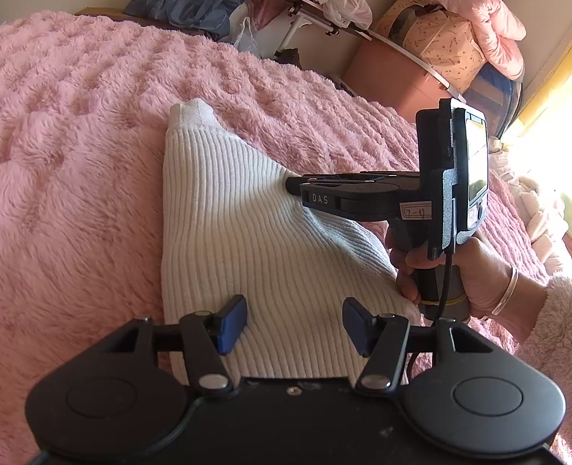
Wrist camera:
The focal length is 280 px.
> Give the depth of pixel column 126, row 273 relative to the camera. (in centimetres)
16.0 centimetres.
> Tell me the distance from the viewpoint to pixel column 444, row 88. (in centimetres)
104.3 centimetres.
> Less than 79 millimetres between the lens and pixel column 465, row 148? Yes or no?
No.
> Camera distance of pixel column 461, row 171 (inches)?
5.0 inches.
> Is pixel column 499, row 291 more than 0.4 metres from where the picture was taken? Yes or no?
No.
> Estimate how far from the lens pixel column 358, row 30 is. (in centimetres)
103.4 centimetres.
